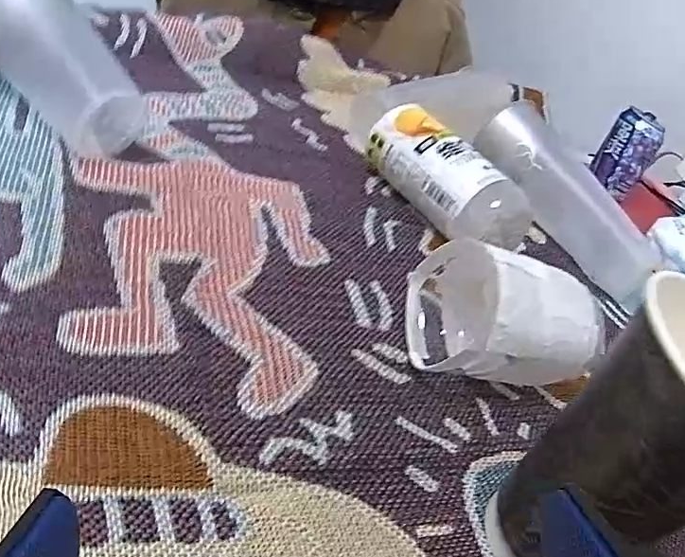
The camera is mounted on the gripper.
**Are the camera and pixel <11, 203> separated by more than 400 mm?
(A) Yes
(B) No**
B

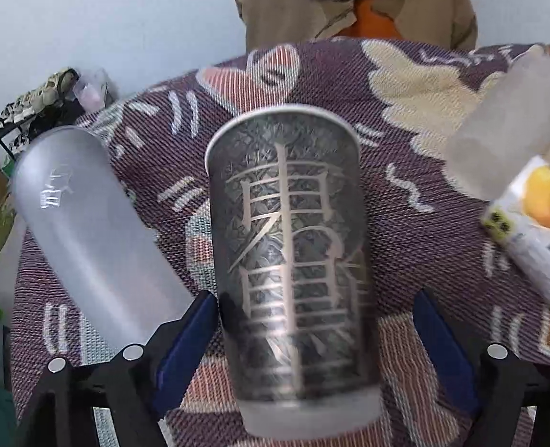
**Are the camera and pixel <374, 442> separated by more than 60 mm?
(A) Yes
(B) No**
A

